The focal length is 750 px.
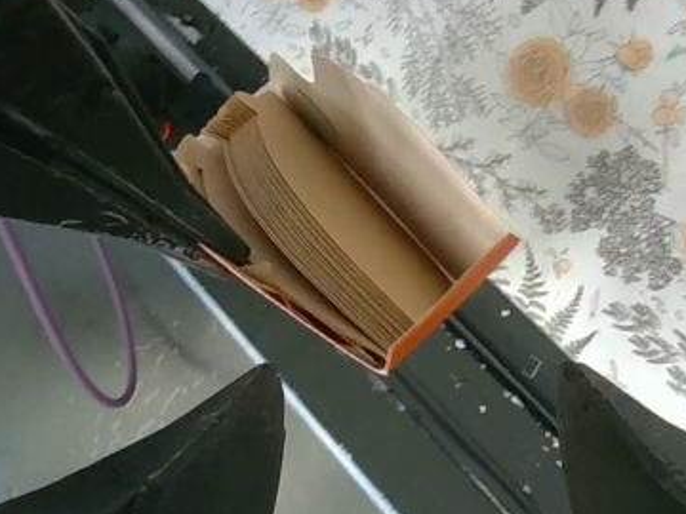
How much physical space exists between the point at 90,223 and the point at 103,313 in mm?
478

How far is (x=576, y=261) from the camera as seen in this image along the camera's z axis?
431 millimetres

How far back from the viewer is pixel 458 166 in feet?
1.54

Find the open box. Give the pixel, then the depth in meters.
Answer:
(446, 299), 0.211 meters

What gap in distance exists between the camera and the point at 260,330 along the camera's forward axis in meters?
0.55

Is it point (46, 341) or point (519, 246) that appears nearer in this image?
point (519, 246)

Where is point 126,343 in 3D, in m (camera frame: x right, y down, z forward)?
(-0.176, 0.072, 0.634)

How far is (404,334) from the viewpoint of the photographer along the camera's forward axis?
21.1 centimetres

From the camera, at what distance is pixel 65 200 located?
18.4 centimetres

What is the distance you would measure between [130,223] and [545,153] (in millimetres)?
302

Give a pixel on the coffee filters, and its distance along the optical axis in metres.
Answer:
[324,202], 0.228 metres

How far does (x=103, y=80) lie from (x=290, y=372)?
389 millimetres

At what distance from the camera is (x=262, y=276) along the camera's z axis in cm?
22.9

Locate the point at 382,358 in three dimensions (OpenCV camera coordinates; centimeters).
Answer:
(1.2, 3.0, 21.9)

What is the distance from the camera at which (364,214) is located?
23.2 centimetres

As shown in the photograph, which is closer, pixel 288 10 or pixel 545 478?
pixel 545 478

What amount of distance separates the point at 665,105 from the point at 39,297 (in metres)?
0.55

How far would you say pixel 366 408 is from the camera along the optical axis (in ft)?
1.67

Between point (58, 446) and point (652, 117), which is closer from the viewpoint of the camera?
point (652, 117)
